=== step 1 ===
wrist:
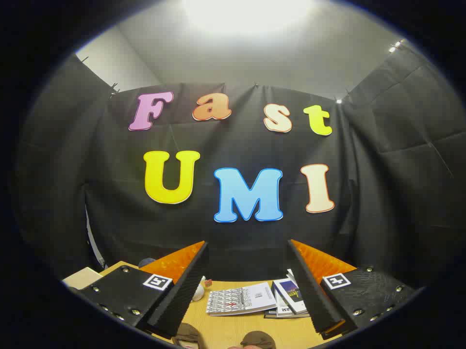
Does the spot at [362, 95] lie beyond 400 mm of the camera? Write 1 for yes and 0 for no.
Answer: 1
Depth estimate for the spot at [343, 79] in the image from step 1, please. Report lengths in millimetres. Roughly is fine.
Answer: 1204
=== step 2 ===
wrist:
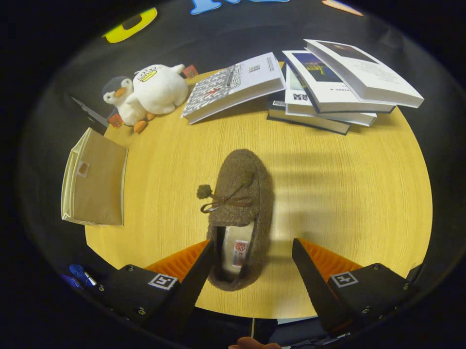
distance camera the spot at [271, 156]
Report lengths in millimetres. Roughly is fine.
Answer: 268
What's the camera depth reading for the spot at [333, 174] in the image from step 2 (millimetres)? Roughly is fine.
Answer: 222
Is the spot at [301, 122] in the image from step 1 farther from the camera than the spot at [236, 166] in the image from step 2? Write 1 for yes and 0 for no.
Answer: 1
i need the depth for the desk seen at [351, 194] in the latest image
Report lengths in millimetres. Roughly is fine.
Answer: 201
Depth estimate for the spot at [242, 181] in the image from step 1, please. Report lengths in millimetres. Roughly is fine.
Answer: 810
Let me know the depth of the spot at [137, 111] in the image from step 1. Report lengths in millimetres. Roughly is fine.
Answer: 957
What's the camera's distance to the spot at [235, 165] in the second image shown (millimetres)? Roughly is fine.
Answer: 222
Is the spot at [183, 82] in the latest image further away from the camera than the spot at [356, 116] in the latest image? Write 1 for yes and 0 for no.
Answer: 1
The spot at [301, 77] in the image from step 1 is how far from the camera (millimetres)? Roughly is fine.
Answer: 1374
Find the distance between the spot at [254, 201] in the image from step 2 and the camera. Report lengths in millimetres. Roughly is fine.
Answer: 189
